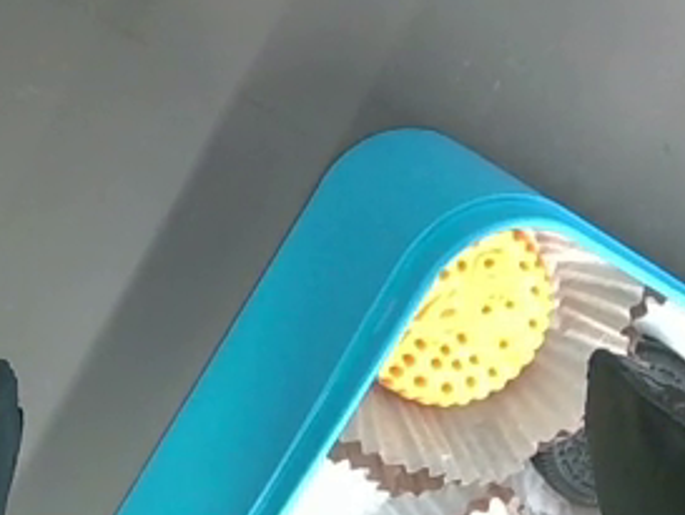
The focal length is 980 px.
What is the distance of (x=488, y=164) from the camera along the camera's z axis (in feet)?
0.644

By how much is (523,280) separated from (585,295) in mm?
17

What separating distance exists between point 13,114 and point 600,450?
12.8 cm

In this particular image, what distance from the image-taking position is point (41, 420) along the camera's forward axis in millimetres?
218

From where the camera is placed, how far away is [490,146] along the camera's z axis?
227 mm

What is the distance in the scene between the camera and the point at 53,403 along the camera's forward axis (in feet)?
0.714

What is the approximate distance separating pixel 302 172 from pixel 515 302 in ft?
0.188

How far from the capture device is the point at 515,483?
0.239m

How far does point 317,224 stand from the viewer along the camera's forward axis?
0.685ft

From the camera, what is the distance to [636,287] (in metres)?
0.224

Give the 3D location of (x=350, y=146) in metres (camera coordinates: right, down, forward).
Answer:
(0.001, -0.024, 0.217)

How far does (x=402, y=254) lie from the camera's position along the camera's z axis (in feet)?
0.569

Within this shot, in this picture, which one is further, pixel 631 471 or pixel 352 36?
pixel 352 36

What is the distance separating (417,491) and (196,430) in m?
0.051

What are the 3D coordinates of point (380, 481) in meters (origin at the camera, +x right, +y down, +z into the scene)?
(0.008, 0.049, 0.217)

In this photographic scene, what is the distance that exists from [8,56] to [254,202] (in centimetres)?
6.0

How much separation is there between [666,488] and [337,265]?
0.088m

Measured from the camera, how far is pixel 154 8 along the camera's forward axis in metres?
0.195

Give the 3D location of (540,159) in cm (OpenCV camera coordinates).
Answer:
(4.6, -2.3, 23.1)

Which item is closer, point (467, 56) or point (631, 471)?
point (631, 471)

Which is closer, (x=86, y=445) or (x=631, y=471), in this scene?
(x=631, y=471)
